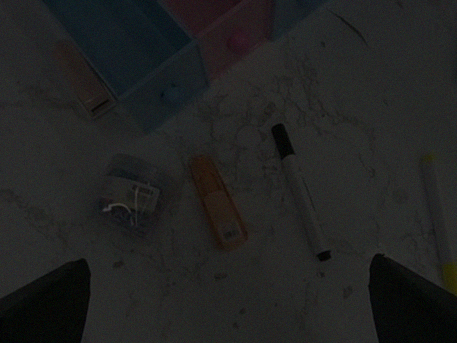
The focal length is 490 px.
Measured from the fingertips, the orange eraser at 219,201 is 25.5 cm away.
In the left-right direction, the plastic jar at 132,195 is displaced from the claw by 7.2 cm left.
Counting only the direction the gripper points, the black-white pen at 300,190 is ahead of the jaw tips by 19.0 cm.
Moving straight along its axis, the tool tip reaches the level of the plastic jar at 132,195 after 15.8 cm.
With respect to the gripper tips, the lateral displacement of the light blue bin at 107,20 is 11.5 cm left.
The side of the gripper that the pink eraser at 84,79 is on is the left.
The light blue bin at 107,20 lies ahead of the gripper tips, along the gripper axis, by 34.8 cm.
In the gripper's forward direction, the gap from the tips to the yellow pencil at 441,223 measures 16.2 cm.
